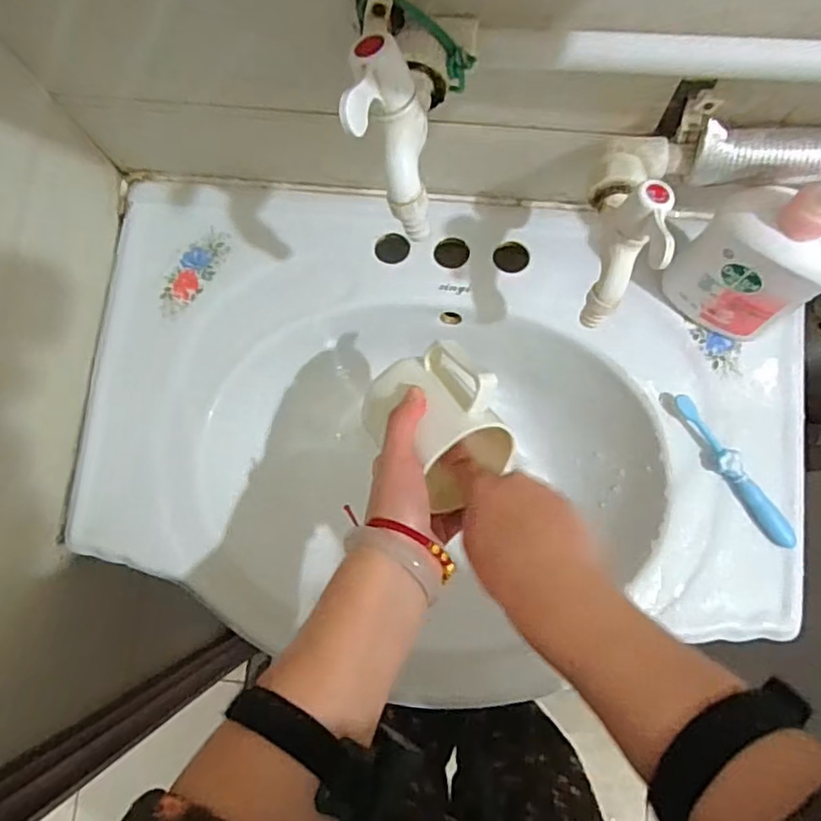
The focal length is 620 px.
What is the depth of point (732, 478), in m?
0.491
